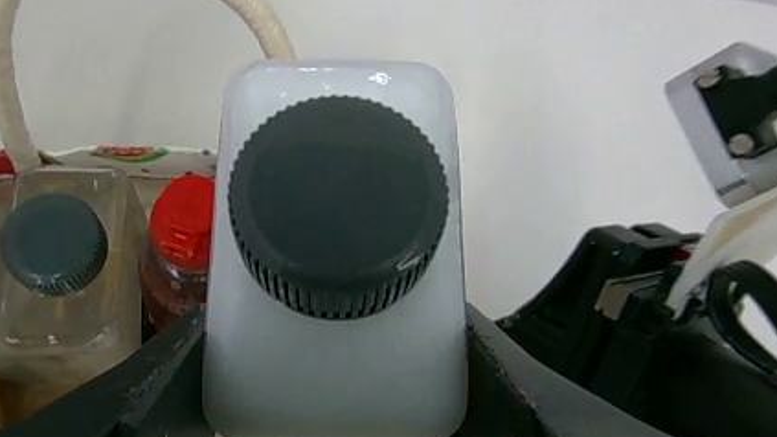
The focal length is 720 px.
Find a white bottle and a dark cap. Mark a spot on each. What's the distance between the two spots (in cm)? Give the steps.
White bottle: pixel (337, 289), depth ≈ 10.0 cm
Dark cap: pixel (337, 184), depth ≈ 10.2 cm
Gap in the image plane ≈ 1.5 cm
Depth gap = 10.2 - 10.0 = 0.2 cm
Distance = √(gap in the image plane² + depth gap²) = √(1.5² + 0.2²) = 1.5 cm
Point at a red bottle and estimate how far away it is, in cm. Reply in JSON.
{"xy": [173, 274], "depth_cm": 25.1}
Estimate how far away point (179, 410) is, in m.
0.115
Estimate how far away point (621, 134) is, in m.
0.492
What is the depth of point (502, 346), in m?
0.117
